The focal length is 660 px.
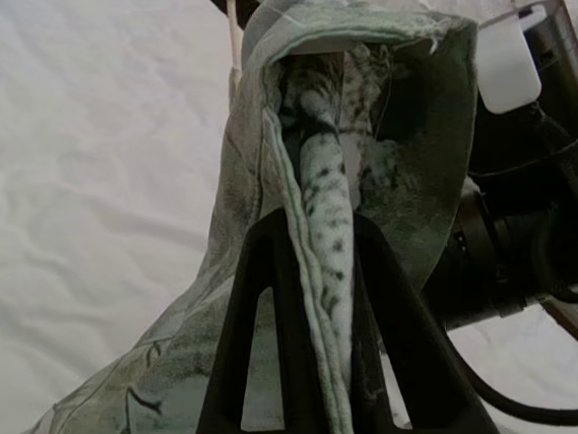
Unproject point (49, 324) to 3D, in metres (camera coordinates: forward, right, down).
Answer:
(0.501, -0.186, 0.084)

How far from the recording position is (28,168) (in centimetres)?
62.8

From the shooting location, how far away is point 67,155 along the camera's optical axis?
0.657 metres

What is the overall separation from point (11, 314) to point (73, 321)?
1.86 inches

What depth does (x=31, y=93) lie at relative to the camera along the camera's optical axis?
0.718 meters

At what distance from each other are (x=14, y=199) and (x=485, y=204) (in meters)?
0.459

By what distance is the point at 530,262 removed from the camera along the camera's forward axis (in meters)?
0.268

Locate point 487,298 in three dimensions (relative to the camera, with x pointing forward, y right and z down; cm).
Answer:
(27.5, 8.1, 3.4)

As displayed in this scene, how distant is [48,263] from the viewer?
21.50 inches

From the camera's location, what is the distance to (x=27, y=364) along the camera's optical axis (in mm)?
469

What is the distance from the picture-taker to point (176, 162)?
689 mm

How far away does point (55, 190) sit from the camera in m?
0.613

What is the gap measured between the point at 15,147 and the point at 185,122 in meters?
0.187

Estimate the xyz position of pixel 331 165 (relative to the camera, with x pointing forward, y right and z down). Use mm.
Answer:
(129, 8, -10)

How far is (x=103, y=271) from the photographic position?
1.823 ft
